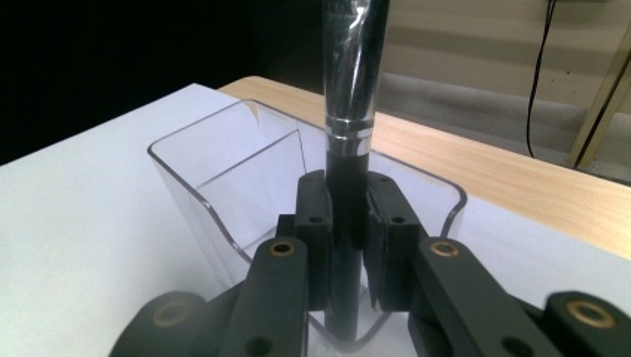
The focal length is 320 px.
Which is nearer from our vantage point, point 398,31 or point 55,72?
point 55,72

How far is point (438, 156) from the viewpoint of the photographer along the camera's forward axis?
311mm

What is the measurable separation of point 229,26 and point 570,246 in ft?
2.84

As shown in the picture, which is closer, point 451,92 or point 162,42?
point 162,42

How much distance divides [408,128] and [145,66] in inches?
24.92

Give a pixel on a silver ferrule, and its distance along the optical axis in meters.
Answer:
[350, 112], 0.071 meters

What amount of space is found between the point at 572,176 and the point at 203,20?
803 millimetres

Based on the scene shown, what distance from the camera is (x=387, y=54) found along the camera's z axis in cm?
140.6

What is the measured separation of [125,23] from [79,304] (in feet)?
2.14

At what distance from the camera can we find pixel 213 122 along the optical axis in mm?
166

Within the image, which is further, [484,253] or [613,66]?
[613,66]

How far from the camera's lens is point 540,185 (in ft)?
0.87

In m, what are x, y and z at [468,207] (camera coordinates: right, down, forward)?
(0.108, 0.021, 0.227)

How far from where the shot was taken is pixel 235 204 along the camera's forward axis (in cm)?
14.9

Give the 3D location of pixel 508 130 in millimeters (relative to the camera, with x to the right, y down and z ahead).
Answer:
(794, -195, 1322)

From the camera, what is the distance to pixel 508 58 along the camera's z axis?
1.11 m

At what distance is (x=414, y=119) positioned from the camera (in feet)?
5.13

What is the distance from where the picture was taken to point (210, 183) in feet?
0.43
